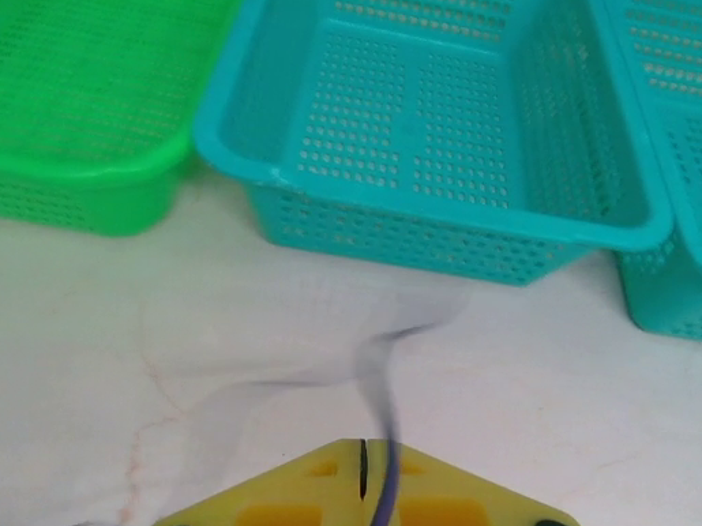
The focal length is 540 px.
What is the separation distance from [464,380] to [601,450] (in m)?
0.090

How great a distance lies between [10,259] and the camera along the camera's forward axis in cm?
33.0

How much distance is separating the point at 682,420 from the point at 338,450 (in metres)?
0.334

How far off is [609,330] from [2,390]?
1.228 feet

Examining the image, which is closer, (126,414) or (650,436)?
(126,414)

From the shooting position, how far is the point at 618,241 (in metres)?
0.272

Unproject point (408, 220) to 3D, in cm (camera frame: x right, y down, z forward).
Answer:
(3.1, -2.3, 29.3)

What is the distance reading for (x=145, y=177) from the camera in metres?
0.268

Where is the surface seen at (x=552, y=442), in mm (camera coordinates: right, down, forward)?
(119, 106, 313)

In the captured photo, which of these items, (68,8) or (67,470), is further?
(68,8)

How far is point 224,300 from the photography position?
0.336 meters

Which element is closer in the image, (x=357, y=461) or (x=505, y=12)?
(x=357, y=461)

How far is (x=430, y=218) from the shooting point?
26.4 cm

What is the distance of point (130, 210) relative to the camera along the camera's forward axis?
318 mm

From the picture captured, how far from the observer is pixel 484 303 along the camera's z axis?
36.3cm

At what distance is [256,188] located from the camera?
0.288 meters

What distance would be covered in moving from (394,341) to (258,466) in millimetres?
111

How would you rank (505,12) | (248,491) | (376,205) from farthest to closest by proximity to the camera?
(505,12) → (376,205) → (248,491)

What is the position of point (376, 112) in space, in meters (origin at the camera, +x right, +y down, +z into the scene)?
(0.022, -0.127, 0.454)

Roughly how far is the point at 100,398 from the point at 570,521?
28.2cm

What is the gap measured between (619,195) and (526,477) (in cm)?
17.4

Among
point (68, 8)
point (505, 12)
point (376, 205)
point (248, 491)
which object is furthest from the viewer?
point (505, 12)

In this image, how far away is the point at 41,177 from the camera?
10.07 inches
